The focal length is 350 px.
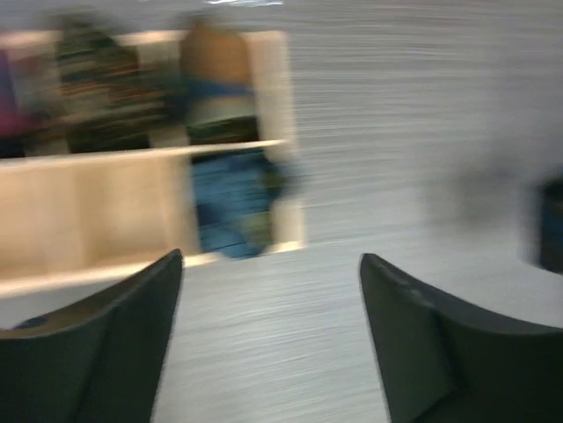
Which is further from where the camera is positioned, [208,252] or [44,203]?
[44,203]

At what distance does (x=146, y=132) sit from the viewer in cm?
22.4

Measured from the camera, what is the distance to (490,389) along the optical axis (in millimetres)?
63

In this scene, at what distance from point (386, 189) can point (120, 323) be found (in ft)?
0.938

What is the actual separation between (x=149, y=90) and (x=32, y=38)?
0.075 meters

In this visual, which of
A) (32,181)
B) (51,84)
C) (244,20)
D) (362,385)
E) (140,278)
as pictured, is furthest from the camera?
(362,385)

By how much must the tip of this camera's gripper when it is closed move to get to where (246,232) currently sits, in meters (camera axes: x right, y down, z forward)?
(-0.020, -0.006, 0.074)

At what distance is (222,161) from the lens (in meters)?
0.219

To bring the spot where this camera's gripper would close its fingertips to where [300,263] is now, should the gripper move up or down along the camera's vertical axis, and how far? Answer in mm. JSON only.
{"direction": "down", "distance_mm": 27}

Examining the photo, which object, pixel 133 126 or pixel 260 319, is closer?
pixel 133 126

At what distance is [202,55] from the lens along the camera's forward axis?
0.209 m

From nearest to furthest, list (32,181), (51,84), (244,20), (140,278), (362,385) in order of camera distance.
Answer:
(140,278), (51,84), (32,181), (244,20), (362,385)

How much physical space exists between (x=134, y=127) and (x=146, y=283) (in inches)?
5.90

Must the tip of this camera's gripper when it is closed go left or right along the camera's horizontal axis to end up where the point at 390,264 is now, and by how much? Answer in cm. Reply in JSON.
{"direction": "right", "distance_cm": 4.2}

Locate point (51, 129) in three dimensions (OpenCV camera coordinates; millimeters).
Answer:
(-144, -52, 213)

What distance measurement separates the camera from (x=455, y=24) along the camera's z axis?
33.7 centimetres

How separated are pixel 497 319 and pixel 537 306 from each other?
15.44 inches

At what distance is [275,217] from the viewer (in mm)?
237

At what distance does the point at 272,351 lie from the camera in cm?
31.1

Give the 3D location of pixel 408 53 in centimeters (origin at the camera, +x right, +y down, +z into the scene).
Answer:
(12.0, -15.3, 32.7)

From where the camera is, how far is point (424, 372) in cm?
8.6

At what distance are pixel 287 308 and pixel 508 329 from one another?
0.856 ft

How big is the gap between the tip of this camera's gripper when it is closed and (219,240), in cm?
8.5

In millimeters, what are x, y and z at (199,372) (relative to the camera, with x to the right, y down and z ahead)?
(-72, 137, 296)

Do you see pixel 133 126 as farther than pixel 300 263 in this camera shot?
No

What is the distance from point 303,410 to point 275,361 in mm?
56

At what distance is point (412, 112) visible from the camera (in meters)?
0.331
